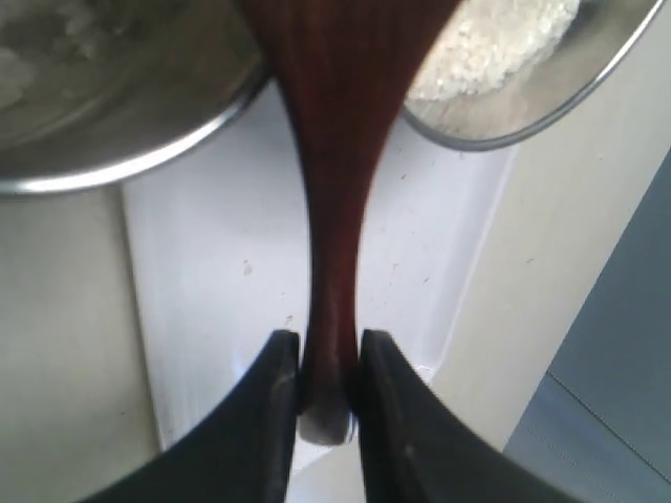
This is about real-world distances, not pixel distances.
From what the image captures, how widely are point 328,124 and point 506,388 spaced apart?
0.537m

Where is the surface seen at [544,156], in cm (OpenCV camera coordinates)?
(12.5, -4.4, 31.0)

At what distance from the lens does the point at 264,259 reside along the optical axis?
0.664 feet

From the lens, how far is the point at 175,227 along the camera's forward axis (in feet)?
0.552

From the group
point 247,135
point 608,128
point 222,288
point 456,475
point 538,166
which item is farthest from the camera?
point 608,128

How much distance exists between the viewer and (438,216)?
0.875ft

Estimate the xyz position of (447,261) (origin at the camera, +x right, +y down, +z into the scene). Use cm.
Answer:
(6.6, 1.8, 30.0)

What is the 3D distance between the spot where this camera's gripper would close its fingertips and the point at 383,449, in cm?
3.9

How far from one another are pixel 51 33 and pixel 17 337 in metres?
0.092

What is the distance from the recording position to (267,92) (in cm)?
16.2

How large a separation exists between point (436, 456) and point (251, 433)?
0.086 feet

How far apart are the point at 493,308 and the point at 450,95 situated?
27.9 centimetres

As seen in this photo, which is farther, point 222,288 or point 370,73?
point 222,288

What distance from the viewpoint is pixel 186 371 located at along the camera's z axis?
0.208m

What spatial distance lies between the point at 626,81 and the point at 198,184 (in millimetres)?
286

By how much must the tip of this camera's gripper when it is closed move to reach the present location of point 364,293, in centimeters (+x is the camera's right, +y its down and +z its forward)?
(1.6, 0.1, 14.1)

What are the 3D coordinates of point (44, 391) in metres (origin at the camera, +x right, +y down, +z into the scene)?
(-0.096, 0.054, 0.173)

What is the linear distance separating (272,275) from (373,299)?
3.07 inches

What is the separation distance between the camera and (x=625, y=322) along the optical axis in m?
0.804

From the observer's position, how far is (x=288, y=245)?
207 millimetres

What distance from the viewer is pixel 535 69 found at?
6.30 inches

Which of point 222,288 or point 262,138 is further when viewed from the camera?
point 222,288

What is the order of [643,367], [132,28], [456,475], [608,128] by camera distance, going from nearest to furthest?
[456,475]
[132,28]
[608,128]
[643,367]

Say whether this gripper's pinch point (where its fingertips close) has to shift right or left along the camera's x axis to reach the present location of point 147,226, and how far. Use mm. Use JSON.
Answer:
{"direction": "left", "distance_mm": 58}

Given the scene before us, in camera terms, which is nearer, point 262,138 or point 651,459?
point 262,138

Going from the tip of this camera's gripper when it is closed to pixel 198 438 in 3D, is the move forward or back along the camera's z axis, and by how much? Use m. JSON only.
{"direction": "back", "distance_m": 0.046}

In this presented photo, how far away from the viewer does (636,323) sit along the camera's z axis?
2.588 feet
